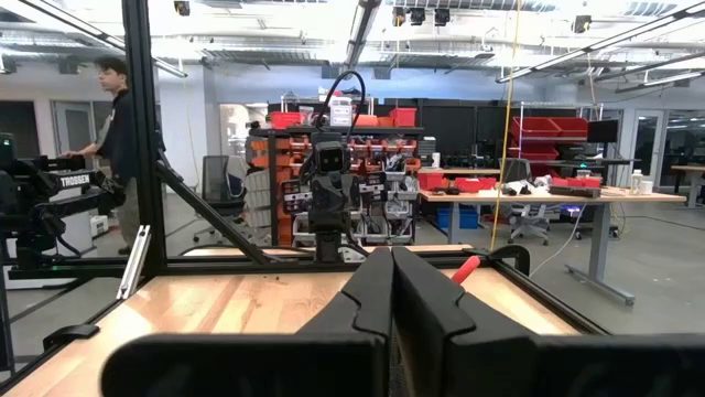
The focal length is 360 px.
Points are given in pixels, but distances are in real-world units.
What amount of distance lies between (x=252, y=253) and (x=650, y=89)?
6.10 m

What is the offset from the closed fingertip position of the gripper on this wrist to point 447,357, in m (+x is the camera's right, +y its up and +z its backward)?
(0.004, -0.007, 0.052)

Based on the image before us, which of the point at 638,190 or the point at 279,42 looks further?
the point at 279,42

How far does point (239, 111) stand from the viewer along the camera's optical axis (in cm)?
476.1

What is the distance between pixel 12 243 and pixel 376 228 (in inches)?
72.09

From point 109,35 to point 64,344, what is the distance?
472.3 centimetres

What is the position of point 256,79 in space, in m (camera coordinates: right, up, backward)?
(-1.332, 1.623, -4.829)

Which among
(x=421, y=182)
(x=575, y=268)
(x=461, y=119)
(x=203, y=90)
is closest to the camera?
(x=421, y=182)

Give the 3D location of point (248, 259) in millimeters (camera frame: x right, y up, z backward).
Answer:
(-231, -130, -777)

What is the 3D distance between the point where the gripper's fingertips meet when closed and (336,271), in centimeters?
65.7

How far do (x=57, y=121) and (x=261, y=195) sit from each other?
3454 mm

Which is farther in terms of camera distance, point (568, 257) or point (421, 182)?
point (568, 257)

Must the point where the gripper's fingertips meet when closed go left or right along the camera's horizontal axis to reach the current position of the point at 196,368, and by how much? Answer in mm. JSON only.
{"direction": "left", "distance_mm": 26}

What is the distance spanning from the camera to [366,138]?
2293 millimetres

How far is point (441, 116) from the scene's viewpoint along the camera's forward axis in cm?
409.9

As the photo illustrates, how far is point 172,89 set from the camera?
4554mm

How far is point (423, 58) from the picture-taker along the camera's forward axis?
4776mm

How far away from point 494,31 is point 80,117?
5.07 m

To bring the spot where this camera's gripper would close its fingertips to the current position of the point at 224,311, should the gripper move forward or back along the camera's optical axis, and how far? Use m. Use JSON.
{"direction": "forward", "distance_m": 0.468}

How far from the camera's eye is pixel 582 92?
4949 millimetres

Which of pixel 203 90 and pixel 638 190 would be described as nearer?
pixel 638 190

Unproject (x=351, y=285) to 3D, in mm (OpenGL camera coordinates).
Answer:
(-1, -19, -78)

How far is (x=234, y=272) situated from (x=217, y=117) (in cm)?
447.3

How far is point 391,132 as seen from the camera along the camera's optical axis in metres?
2.27

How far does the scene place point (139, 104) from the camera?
673 millimetres

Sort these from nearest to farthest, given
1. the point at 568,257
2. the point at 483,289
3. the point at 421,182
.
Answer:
1. the point at 483,289
2. the point at 421,182
3. the point at 568,257

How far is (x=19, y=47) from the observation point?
4081 mm
